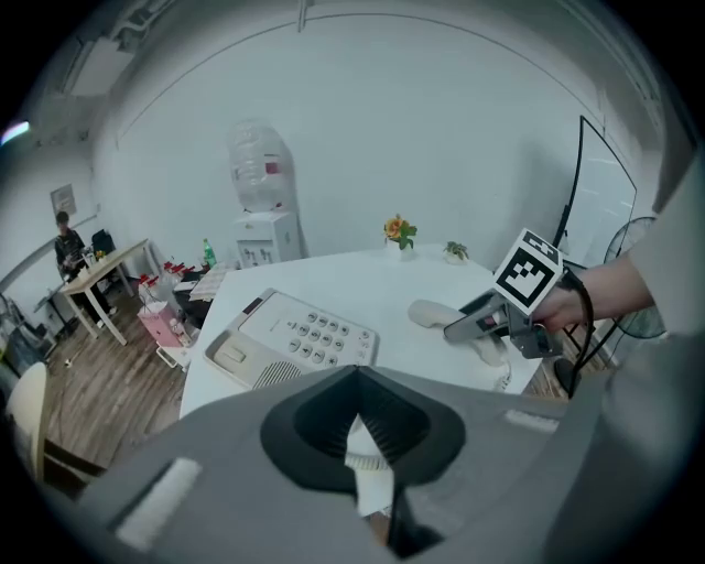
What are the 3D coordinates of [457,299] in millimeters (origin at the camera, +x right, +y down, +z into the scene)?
(269, 42, 392)

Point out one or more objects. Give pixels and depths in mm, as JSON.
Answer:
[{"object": "handset", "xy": [438, 315], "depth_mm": 290}]

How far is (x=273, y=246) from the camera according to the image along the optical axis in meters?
0.826

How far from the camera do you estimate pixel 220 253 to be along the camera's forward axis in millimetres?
1081

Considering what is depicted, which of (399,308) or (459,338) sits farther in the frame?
(399,308)

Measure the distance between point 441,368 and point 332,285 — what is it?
309 mm

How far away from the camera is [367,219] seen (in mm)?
986

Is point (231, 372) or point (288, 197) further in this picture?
point (288, 197)

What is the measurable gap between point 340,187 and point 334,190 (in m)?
0.042

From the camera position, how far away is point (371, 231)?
3.360 ft

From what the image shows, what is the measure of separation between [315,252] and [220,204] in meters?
0.822

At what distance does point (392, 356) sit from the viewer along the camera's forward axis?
0.864 ft

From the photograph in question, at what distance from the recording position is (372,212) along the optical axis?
955 millimetres

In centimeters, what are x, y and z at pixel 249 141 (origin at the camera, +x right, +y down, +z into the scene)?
(-50.0, -67.5, 57.0)

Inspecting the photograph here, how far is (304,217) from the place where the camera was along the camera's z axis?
39.73 inches

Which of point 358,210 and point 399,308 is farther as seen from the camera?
point 358,210

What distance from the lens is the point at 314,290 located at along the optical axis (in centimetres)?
41.3

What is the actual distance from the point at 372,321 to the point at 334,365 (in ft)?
0.465
